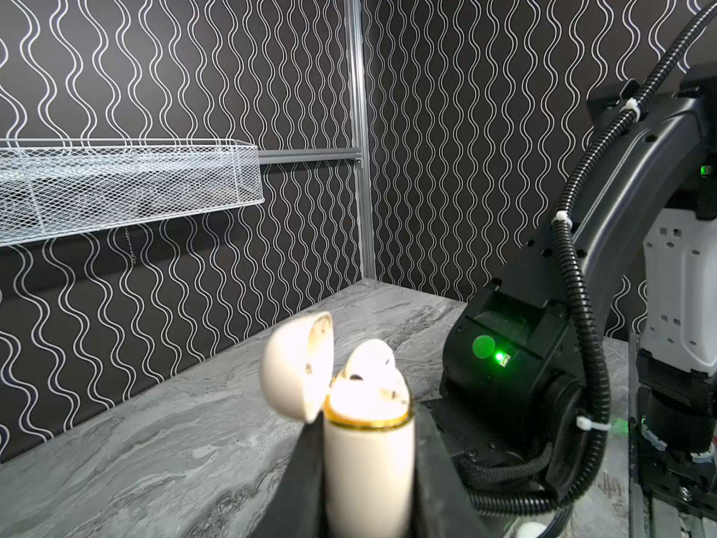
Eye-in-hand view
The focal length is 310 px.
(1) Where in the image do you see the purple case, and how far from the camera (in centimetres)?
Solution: I don't see any purple case in this image.
